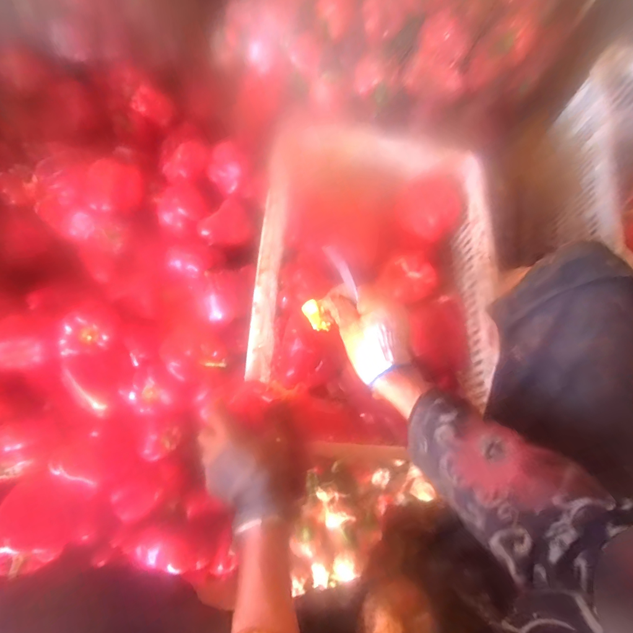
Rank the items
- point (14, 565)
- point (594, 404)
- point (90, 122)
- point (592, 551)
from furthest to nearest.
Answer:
1. point (90, 122)
2. point (14, 565)
3. point (594, 404)
4. point (592, 551)

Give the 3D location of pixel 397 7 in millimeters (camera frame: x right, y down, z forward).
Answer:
(158, -602, 728)

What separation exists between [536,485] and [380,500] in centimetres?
43.2

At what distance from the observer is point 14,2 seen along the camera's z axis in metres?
0.90

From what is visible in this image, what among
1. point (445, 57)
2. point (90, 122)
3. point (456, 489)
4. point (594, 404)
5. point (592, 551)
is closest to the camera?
point (592, 551)

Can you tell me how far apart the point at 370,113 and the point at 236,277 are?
490mm

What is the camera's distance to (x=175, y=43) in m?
1.04

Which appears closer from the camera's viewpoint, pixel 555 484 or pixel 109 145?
pixel 555 484

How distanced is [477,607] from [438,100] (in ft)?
2.74

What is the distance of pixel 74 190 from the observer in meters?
0.78

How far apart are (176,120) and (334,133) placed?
1.544 feet

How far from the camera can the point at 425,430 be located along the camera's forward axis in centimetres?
36.0

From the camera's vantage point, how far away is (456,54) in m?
0.73

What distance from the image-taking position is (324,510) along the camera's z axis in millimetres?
654

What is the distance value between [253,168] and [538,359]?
0.67 metres

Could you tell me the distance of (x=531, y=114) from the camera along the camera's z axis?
3.876 ft

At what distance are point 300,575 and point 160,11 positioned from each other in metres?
1.34

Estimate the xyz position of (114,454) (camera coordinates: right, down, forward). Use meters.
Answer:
(-0.351, 0.239, 0.649)

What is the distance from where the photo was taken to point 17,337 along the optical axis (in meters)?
0.66

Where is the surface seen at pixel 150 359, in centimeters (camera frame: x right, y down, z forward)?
(-28.8, 7.5, 64.8)

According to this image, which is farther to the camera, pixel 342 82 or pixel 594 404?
pixel 342 82

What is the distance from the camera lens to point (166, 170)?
824 mm

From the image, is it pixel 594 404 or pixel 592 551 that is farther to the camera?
pixel 594 404
